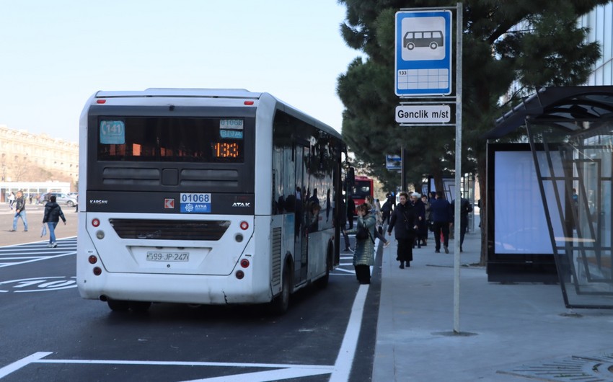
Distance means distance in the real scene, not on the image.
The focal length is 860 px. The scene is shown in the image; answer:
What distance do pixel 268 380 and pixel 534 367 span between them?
2.34m

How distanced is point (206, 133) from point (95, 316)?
2.99 m

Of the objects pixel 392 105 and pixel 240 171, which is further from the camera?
pixel 392 105

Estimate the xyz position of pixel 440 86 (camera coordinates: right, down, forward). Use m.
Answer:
(1.49, -1.17, 9.56)

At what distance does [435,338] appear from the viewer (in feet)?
30.4

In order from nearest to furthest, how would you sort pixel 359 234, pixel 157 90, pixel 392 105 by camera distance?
pixel 157 90, pixel 359 234, pixel 392 105

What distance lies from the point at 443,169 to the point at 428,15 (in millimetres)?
37111

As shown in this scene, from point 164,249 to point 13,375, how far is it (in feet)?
11.0

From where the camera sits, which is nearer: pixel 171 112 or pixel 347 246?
pixel 171 112

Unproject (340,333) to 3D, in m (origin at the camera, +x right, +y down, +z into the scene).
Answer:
(0.39, 1.67, 10.09)

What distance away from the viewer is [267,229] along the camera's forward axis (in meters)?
10.5

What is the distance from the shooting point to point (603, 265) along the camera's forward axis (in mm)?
11594

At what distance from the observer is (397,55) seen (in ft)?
31.4

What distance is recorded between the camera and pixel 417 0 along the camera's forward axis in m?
17.8

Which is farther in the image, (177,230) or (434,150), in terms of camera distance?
(434,150)

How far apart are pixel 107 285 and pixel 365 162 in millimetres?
53805

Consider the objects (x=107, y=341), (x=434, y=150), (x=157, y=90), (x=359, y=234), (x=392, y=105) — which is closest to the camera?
(x=107, y=341)

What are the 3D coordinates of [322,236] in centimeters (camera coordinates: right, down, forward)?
(28, 78, 1484)

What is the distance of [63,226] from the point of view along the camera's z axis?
1802 inches

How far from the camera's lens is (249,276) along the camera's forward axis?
1039 centimetres

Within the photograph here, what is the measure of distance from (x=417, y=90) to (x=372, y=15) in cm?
1019

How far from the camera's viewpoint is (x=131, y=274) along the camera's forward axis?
1057 cm

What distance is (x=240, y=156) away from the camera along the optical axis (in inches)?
414
